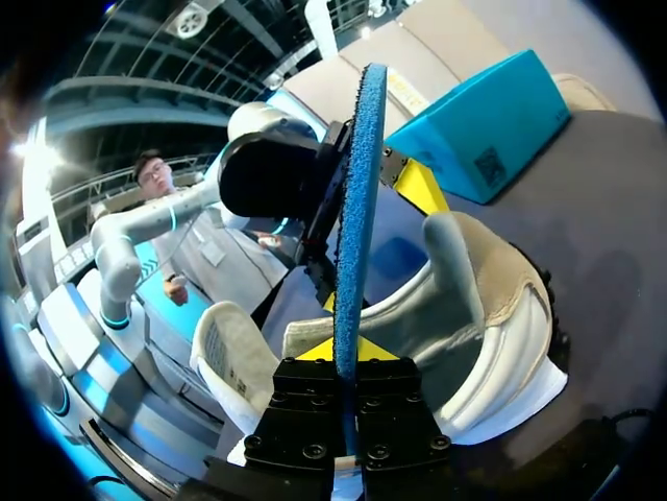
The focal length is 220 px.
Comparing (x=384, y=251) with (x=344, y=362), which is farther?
(x=384, y=251)

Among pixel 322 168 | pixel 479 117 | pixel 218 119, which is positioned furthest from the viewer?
pixel 218 119

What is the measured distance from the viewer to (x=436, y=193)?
0.107m

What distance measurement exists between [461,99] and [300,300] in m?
0.551

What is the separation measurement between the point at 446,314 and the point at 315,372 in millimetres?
79

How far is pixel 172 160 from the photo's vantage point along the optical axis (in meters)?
3.769

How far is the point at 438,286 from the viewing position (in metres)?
0.107

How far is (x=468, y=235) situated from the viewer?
72mm

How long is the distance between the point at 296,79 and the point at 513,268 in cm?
212.5

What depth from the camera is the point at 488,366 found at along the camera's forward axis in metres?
0.055

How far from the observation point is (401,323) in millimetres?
124

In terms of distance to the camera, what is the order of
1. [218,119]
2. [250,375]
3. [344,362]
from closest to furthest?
1. [344,362]
2. [250,375]
3. [218,119]

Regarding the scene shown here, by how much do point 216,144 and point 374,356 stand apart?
21.005ft

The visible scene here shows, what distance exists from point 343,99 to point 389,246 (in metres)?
1.792

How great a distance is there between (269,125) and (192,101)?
18.524 ft

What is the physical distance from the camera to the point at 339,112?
1586 mm

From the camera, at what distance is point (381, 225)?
20.22 inches

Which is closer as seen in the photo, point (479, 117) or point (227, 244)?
point (479, 117)

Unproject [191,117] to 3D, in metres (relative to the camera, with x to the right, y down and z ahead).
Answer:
(-3.538, -3.129, 3.225)

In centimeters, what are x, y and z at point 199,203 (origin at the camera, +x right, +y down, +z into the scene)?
(-44.5, -16.0, 53.3)

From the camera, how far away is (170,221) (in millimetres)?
467

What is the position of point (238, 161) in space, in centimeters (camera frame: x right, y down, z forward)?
(-7.8, -6.8, 13.1)
